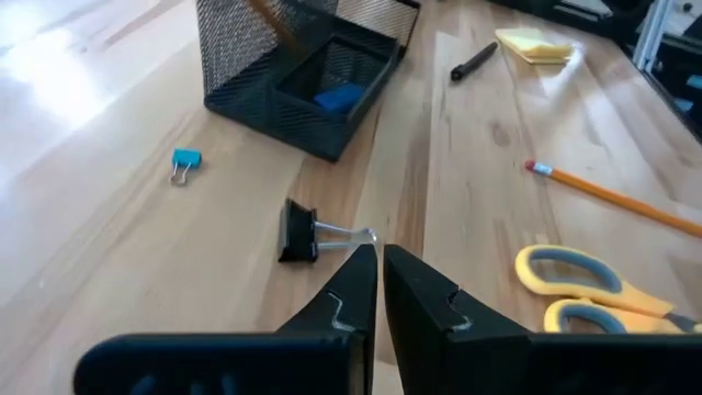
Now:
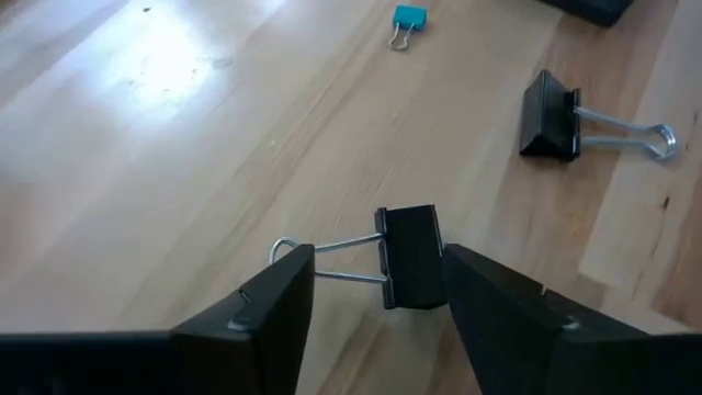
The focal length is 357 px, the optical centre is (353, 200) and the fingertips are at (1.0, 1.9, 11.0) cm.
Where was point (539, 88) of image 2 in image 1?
[286, 211]
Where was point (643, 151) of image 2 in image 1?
[360, 248]
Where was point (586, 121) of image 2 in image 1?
[322, 231]
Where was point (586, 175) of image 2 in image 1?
[325, 270]
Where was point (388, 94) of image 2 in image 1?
[168, 224]
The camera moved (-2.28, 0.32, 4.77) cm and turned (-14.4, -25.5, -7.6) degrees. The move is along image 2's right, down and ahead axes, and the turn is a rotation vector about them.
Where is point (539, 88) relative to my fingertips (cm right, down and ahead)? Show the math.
In image 1: (286, 211)
Lens distortion: small
With the camera's turn undone = (286, 211) rotated by (14.4, 25.5, 7.6) degrees = (454, 120)
Shift in x = 454 - 539 = -85 px
Pixels from centre = 454 - 353 = 101 px
Depth = (focal length * move right - pixels from centre * move ahead) / shift = (357 * (-2.28) - 101 * 4.77) / (-85) = (-813.96 - 481.77) / (-85) = -1295.73 / (-85) = 15.2 cm
Right of the camera: about 8.0 cm
Down from the camera: about -4.9 cm
From the fingertips = (right, down, depth) - fingertips = (8.0, -4.9, 15.2) - (1.0, 1.9, 11.0) = (7.0, -6.8, 4.2) cm
Is that point where the fingertips would close? no
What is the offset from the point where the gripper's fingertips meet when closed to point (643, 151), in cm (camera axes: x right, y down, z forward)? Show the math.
In image 1: (360, 248)
Lens distortion: small
With the camera's turn undone = (360, 248) rotated by (14.4, 25.5, 7.6) degrees = (531, 169)
Shift in x = 531 - 643 = -112 px
Pixels from centre = 531 - 353 = 178 px
Depth = (focal length * move right - pixels from centre * move ahead) / shift = (357 * (-2.28) - 178 * 4.77) / (-112) = (-813.96 - 849.06) / (-112) = -1663.02 / (-112) = 14.8 cm
Right of the camera: about 12.2 cm
Down from the camera: about -2.0 cm
From the fingertips = (right, down, depth) - fingertips = (12.2, -2.0, 14.8) - (1.0, 1.9, 11.0) = (11.2, -3.9, 3.8) cm
Is that point where the fingertips would close? no
